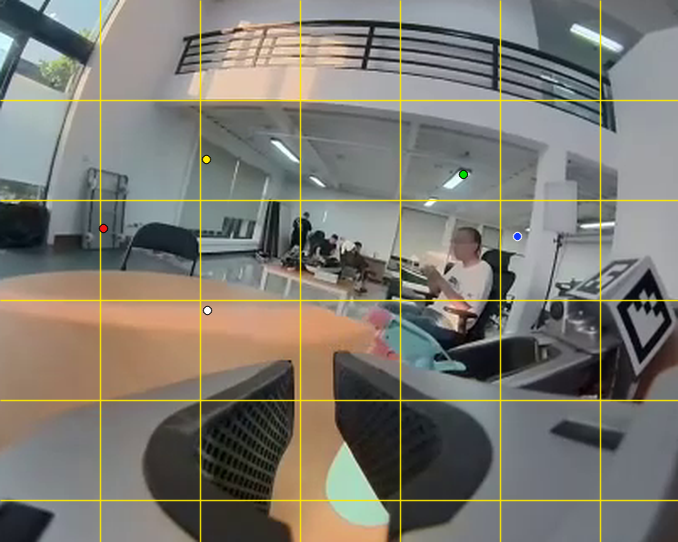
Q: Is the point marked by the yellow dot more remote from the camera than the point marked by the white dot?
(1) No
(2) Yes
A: 2
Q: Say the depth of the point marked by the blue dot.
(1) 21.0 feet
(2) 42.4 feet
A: 1
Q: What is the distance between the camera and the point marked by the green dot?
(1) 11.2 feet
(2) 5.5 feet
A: 1
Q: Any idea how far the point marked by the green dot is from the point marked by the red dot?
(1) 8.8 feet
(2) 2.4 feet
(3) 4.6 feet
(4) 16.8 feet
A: 4
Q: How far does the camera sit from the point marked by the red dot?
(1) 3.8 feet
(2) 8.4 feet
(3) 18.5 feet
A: 2
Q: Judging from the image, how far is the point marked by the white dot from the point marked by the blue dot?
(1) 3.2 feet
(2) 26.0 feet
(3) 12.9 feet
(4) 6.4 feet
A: 2
